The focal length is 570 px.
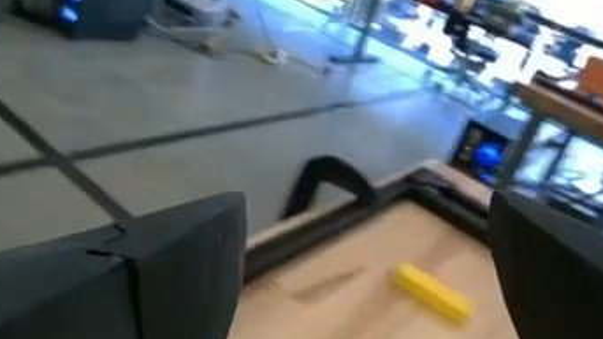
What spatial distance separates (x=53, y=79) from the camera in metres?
2.749

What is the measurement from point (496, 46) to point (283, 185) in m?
2.478

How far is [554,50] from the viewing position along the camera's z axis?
4080 mm

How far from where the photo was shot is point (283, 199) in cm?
248.9

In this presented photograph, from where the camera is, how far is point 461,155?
273.5cm

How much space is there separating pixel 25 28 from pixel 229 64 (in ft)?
4.138

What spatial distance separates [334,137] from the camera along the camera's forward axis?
3.290m

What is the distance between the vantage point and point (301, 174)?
26.68 inches

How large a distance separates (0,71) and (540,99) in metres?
2.352

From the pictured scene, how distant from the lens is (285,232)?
1.807 feet

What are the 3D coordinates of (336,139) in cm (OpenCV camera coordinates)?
(20.2, -17.6, 327.3)

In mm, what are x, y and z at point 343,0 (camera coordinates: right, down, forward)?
(360, -1446, 4766)

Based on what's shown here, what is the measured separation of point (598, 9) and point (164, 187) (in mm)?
3441

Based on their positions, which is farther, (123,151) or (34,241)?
(123,151)

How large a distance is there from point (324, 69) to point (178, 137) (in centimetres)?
204.1

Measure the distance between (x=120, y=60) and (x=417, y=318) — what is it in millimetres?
3074

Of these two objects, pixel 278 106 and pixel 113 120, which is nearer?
pixel 113 120

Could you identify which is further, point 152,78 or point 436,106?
point 436,106

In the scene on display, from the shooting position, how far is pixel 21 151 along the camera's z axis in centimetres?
213.9

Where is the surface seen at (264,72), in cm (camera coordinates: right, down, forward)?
(-25.4, -66.9, 389.2)

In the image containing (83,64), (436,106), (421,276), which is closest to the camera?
(421,276)

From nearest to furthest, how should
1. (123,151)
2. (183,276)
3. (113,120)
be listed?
(183,276) < (123,151) < (113,120)

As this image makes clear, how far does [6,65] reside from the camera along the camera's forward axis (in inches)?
106.82
